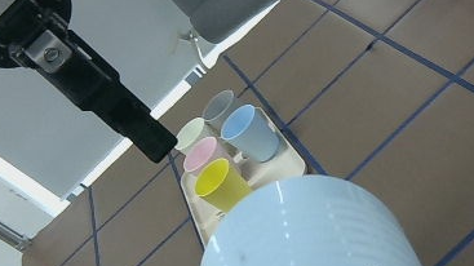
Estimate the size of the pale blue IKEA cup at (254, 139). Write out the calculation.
Physical span ≈ 10.9 cm
Opposite edges: (230, 115), (272, 157)
Apparent span = √((272 − 230)² + (157 − 115)²) = 59 px
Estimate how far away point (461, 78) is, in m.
0.88
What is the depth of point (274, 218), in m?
0.17
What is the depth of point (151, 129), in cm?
41.8
